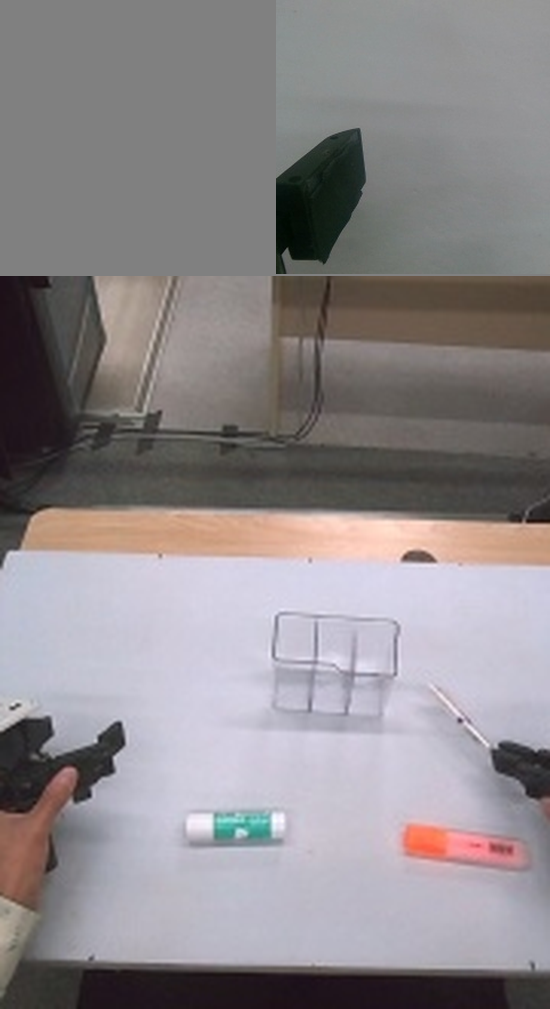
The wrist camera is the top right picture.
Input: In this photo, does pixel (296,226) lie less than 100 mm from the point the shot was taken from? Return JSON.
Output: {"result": true}
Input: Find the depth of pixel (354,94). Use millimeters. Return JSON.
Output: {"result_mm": 161}
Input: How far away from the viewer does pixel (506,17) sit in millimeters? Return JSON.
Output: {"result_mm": 265}
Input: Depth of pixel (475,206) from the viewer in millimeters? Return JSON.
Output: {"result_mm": 128}
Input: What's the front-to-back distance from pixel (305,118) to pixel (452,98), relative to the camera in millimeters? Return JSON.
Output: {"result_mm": 29}
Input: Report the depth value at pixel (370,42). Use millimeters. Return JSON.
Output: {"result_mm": 193}
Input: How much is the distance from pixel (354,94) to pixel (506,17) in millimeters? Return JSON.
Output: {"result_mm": 205}
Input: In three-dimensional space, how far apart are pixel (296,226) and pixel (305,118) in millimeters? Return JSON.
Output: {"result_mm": 92}
